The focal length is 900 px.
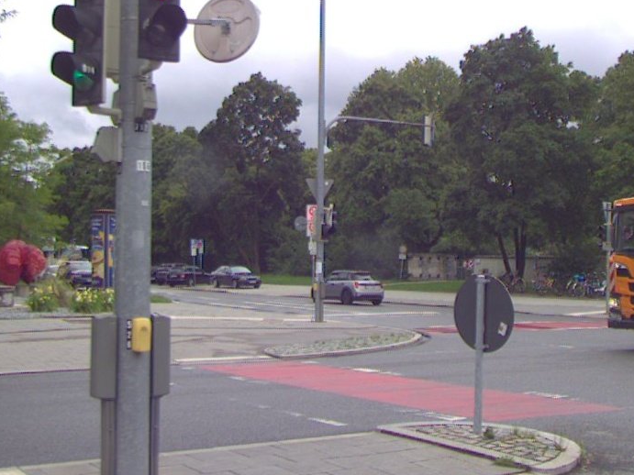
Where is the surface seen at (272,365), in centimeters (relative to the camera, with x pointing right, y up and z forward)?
(-65, -177, 1298)

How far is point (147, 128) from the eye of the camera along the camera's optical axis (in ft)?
17.9

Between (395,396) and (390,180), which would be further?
(390,180)

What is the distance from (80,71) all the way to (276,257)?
70525mm

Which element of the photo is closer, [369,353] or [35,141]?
[369,353]

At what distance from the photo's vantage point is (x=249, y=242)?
79.6 metres

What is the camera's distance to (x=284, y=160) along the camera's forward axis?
7815 cm

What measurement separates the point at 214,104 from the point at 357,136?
1669 cm

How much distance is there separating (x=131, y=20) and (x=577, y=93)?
48.8 metres

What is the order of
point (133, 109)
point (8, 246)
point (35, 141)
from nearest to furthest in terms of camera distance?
point (133, 109), point (8, 246), point (35, 141)

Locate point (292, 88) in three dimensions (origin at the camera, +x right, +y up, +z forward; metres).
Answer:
(-2.21, 12.55, 79.10)

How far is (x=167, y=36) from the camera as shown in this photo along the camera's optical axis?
210 inches

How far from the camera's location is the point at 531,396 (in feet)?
31.4

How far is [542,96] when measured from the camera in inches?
1888

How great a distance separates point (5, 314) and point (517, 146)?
31.5 m

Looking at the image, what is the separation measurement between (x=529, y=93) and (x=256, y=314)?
1285 inches

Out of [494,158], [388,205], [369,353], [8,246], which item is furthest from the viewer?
[388,205]

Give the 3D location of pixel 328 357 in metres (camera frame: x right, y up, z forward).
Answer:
(0.18, -1.80, 14.15)

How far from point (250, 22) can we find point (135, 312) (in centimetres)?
189

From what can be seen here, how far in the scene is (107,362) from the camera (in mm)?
5355

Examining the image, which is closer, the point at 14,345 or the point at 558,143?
the point at 14,345

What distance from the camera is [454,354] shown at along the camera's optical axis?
585 inches

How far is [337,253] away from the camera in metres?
64.7
